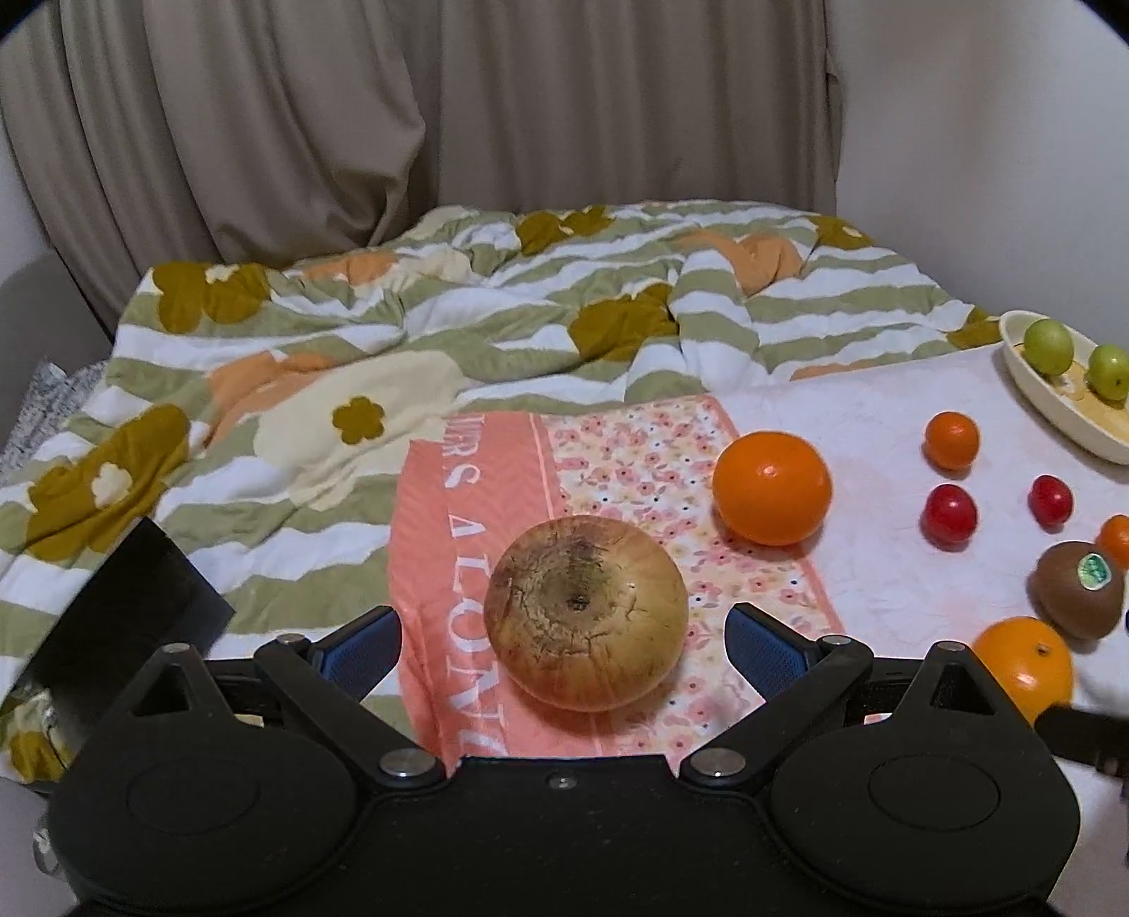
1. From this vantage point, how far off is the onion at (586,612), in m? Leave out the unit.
0.167
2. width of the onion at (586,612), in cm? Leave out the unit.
7.1
